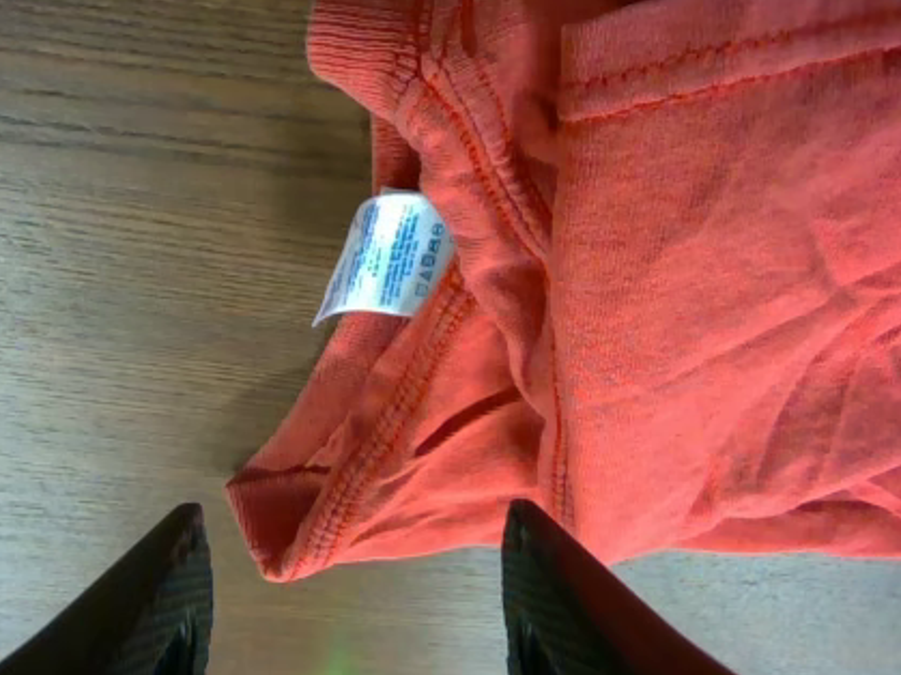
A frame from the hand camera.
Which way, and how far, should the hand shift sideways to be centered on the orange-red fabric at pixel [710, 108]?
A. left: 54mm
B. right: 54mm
B
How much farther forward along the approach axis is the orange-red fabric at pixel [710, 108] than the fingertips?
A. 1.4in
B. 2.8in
A
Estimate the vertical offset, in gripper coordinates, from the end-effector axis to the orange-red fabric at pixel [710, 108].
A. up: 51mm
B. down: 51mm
A
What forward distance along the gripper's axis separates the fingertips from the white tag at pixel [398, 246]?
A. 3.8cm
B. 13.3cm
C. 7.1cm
C
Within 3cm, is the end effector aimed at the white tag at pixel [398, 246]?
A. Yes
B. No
A
